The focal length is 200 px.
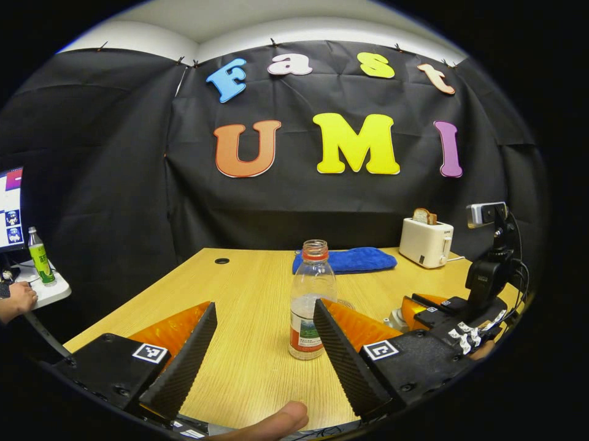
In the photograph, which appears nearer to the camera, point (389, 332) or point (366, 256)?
point (389, 332)

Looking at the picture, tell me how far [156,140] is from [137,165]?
15.7cm

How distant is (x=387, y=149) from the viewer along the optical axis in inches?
25.69

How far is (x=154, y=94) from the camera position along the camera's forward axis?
0.514m

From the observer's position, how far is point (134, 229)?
53.9 cm

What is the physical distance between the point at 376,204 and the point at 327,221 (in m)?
0.203

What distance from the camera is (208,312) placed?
0.367ft

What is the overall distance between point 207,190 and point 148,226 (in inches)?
11.52

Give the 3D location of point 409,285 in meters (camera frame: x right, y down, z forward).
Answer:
(0.318, 0.192, 0.433)

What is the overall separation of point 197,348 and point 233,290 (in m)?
0.372

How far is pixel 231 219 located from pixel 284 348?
0.591 metres

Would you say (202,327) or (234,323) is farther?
(234,323)

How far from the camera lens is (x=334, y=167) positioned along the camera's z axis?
0.682m

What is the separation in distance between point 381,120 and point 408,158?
0.671 ft

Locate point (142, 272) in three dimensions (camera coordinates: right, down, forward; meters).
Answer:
(-0.580, 0.235, 0.558)

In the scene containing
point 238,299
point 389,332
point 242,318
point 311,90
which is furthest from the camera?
point 311,90

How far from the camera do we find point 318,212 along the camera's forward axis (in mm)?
700

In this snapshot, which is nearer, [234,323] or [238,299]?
[234,323]

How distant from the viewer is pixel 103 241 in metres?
0.420

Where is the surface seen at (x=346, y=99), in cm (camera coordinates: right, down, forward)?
(24.0, -56.4, 63.9)

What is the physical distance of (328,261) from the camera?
0.559 m

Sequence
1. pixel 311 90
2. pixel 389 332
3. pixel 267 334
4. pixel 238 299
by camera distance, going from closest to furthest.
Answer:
pixel 389 332 < pixel 267 334 < pixel 238 299 < pixel 311 90

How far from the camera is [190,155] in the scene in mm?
685
